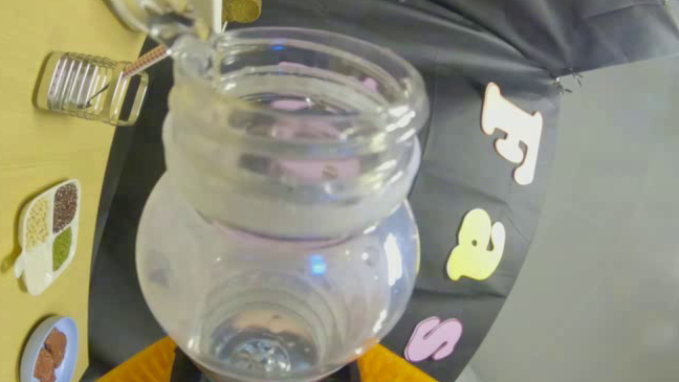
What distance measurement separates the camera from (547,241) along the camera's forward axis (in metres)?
1.205

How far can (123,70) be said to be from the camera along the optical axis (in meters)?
0.269

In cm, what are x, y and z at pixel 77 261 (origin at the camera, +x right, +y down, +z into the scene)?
(-42.5, 13.5, 43.5)

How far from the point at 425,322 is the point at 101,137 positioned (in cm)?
101.0

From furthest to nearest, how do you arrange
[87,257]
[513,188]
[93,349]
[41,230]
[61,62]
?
[513,188] > [93,349] > [87,257] > [41,230] > [61,62]

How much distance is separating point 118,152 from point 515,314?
169.1 centimetres

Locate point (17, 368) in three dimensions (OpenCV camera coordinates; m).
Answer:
(-0.399, 0.273, 0.232)

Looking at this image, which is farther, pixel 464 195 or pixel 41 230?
pixel 464 195

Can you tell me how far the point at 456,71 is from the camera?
36.70 inches

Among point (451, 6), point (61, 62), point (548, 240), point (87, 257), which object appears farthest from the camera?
point (548, 240)

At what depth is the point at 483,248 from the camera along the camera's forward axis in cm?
102.4

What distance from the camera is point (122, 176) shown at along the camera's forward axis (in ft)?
2.032

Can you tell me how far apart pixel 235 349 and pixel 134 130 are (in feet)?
2.341

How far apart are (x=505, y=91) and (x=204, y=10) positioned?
99.3 cm

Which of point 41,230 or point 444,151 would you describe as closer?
point 41,230

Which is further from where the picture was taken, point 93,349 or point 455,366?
point 455,366

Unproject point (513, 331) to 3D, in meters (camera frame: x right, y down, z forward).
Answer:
(0.879, 0.744, 1.374)

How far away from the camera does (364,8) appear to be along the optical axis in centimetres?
81.2

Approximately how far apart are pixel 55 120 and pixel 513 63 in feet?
4.183

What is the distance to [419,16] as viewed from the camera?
2.875ft

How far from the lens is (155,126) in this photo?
0.642m

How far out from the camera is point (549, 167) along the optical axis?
112.8 cm

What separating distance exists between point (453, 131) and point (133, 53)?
2.698ft
